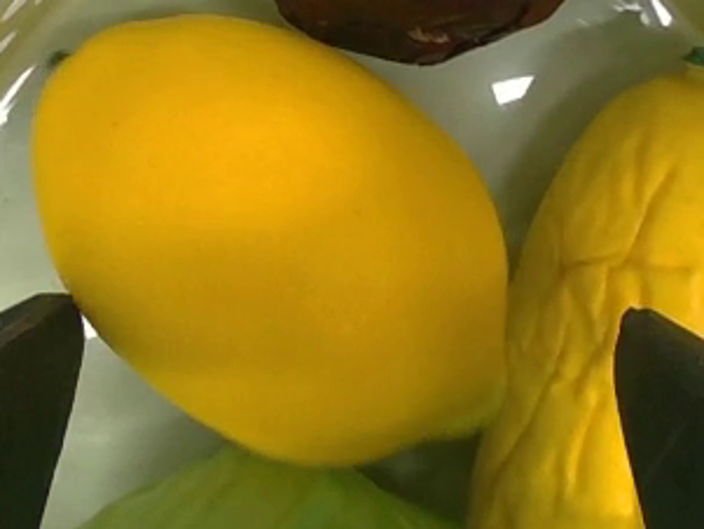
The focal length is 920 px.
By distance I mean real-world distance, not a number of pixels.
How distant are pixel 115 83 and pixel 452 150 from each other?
5.5 centimetres

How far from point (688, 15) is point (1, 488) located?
5.60 inches

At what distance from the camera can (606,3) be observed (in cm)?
17.3

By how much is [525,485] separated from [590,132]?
0.070 meters

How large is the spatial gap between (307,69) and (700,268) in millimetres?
76

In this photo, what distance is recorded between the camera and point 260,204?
13.0cm

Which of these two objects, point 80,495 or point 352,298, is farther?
point 80,495

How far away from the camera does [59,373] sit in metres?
0.142

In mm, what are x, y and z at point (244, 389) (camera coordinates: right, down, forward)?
(-16, 19, 142)

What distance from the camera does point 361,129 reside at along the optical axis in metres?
0.137

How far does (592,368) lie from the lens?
0.553 ft

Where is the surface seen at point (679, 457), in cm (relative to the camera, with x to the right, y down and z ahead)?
(4.2, 2.4, 11.6)

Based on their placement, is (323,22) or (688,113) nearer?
(323,22)

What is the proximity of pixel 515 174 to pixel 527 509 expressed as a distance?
0.067 m

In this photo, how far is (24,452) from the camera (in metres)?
0.130

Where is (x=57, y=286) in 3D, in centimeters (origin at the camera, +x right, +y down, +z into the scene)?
(-6.2, 0.4, 19.4)

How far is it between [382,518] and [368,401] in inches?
1.28

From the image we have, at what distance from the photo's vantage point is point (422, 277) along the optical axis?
0.139 metres

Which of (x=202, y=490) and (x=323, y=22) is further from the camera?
(x=202, y=490)

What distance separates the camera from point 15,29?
0.148 meters

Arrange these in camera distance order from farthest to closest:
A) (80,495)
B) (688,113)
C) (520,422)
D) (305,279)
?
(80,495)
(520,422)
(688,113)
(305,279)

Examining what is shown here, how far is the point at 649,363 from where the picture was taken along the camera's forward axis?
129mm

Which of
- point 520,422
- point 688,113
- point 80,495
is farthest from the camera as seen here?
point 80,495
